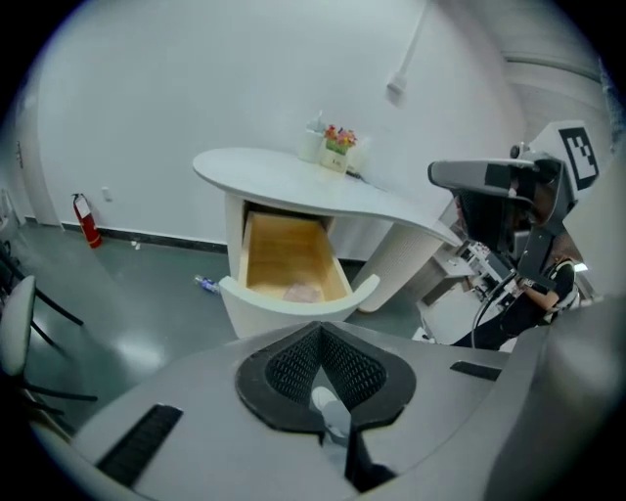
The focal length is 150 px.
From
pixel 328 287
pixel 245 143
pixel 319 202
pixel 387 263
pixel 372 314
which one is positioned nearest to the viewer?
pixel 319 202

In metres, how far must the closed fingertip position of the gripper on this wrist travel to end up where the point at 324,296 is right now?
0.283

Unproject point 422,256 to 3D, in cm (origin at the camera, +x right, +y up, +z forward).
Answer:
(53.3, -3.4, 66.7)

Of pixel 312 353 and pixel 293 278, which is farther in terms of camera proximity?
pixel 293 278

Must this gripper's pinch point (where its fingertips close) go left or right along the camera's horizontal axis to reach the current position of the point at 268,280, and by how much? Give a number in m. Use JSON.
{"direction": "left", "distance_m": 0.136}

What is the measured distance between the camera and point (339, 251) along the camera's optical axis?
119.9cm

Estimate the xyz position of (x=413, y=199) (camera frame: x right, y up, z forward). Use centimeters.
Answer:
(72.1, 38.6, 97.4)

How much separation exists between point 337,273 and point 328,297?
7.5 cm

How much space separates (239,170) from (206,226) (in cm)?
77.8

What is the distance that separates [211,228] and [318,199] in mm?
892

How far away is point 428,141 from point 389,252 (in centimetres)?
80.3

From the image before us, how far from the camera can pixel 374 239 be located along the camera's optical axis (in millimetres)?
1168

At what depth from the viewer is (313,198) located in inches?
10.36

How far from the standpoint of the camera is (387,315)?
105.0 cm

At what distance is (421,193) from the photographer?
0.954m

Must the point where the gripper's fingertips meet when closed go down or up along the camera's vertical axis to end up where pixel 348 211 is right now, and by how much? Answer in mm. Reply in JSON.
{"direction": "up", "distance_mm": 128}

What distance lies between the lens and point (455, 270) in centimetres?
114.6

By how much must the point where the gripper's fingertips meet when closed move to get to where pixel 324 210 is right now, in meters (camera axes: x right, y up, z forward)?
(0.004, 0.122, 0.144)

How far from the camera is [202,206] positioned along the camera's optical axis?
2.411 feet

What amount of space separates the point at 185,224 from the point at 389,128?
53.93 inches

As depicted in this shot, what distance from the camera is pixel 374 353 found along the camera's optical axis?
0.061m

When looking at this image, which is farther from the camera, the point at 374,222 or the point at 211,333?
the point at 374,222

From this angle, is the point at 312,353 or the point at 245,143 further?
the point at 245,143

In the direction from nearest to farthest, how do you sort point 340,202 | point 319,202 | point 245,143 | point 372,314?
point 319,202 < point 340,202 < point 245,143 < point 372,314

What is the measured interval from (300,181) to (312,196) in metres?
0.085

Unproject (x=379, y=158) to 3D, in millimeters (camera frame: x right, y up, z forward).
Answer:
(360, 542, 753)

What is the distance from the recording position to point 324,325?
0.100m
